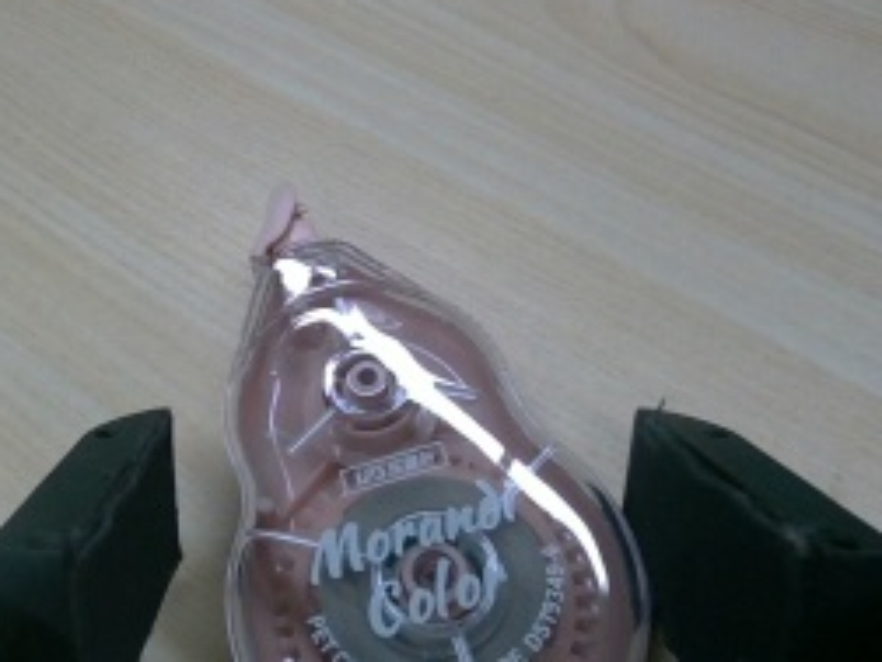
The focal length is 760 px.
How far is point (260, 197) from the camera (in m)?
0.142
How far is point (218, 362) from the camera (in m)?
0.126
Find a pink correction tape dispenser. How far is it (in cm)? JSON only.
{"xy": [442, 611], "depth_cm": 7.7}
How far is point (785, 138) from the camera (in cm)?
14.2
